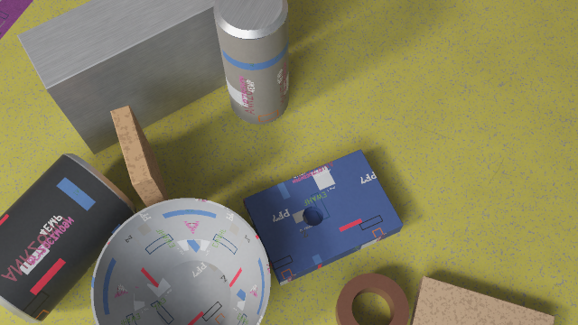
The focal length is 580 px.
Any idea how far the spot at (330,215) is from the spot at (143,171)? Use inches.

6.0 inches

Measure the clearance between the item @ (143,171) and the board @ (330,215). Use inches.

2.3 inches

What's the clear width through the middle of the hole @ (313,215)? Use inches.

0.7 inches

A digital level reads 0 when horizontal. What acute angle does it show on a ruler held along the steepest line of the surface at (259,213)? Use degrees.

0°

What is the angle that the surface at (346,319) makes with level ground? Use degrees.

0°

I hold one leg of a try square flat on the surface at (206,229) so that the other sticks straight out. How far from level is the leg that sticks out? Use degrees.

32°

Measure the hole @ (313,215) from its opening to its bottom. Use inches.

0.4 inches

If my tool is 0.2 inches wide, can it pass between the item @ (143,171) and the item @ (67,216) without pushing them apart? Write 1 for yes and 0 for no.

1

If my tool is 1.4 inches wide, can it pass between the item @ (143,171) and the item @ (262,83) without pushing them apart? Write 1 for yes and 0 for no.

1

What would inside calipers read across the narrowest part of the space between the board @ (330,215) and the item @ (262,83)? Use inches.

2.4 inches

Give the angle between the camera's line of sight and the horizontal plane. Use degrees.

66°

